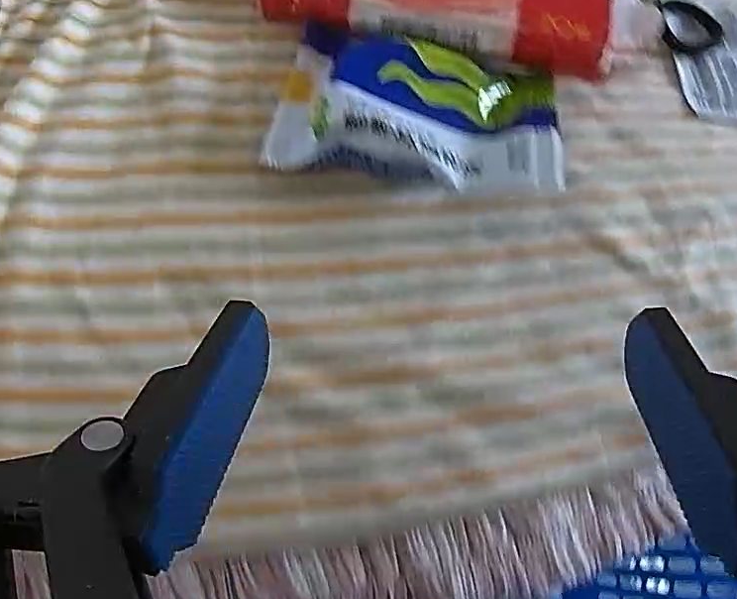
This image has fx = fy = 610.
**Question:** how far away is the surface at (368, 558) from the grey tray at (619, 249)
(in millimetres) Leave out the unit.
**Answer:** not in frame

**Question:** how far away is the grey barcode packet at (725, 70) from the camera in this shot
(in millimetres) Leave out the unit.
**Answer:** 244

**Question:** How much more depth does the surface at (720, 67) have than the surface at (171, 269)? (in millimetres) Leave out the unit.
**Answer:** 55

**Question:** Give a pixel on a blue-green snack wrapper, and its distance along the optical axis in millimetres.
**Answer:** (430, 114), 198 millimetres

